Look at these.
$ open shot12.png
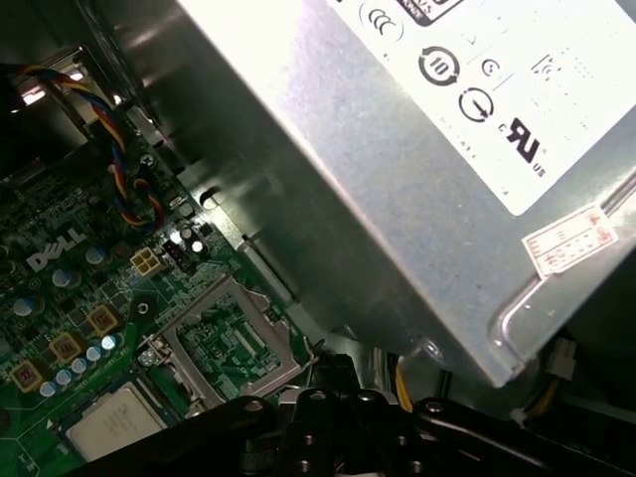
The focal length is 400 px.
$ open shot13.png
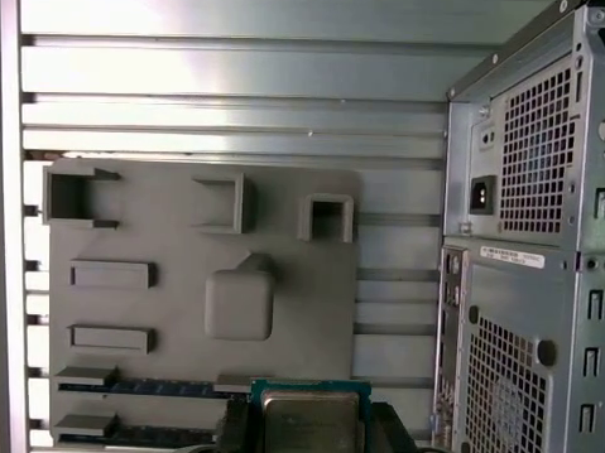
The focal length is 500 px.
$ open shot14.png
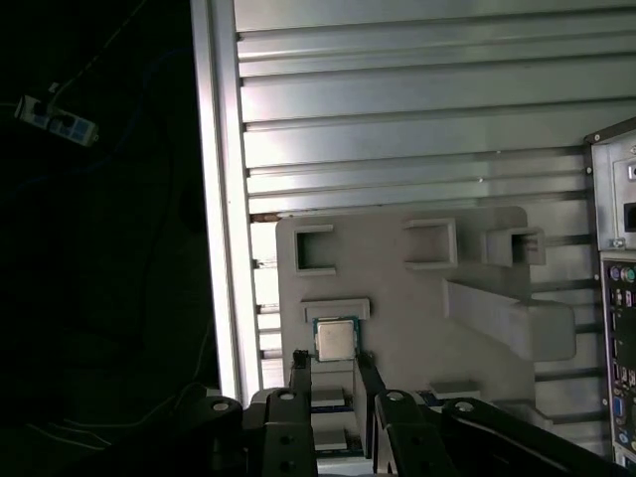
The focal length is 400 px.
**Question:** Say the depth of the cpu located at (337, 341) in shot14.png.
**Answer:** 32.6 centimeters

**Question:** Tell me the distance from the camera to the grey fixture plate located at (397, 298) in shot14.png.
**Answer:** 33.8 centimeters

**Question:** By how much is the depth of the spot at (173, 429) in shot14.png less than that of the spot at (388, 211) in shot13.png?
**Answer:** 26.8 centimeters

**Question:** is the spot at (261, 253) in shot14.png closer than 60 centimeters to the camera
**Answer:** yes

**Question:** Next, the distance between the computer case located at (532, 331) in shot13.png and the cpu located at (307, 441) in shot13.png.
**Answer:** 12.2 centimeters

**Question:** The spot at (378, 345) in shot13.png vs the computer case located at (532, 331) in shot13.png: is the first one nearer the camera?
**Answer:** no

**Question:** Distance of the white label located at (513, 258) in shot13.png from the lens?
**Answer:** 23.9 centimeters

